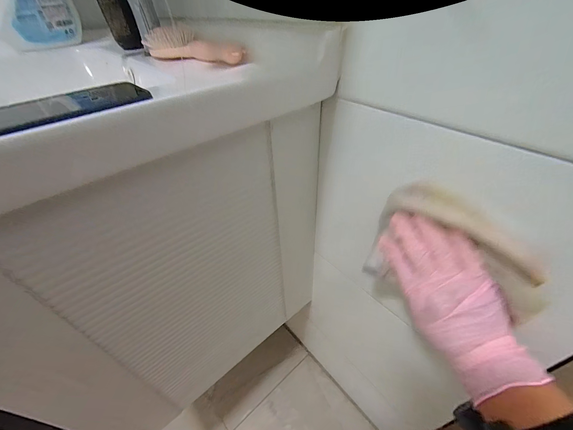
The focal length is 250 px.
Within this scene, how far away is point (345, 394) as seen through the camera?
0.74m

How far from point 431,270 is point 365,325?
60.3cm

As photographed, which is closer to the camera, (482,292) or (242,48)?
(482,292)

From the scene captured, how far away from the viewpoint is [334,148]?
352 mm

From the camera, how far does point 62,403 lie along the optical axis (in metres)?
0.32

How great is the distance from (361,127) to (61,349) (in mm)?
459

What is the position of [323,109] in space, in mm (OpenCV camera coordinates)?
(49, -138, 330)

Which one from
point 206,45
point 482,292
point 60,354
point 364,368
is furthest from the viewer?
point 364,368

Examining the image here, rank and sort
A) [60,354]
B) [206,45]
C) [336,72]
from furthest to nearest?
[206,45], [60,354], [336,72]

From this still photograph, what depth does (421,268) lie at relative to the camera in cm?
26.7

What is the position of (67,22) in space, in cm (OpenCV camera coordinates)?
(-52.3, -45.9, 60.3)

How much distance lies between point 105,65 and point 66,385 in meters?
0.68

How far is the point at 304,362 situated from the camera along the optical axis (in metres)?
0.81

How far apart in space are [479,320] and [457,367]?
0.163ft

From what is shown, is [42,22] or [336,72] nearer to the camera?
[336,72]

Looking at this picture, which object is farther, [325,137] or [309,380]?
[309,380]

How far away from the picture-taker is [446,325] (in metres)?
0.25

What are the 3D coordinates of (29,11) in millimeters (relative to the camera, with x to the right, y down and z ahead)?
(-564, -446, 554)

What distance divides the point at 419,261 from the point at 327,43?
0.24m

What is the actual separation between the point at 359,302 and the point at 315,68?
2.360 feet

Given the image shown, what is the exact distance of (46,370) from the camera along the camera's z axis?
298 mm

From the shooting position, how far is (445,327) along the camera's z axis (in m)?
0.25

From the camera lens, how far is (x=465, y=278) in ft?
0.81
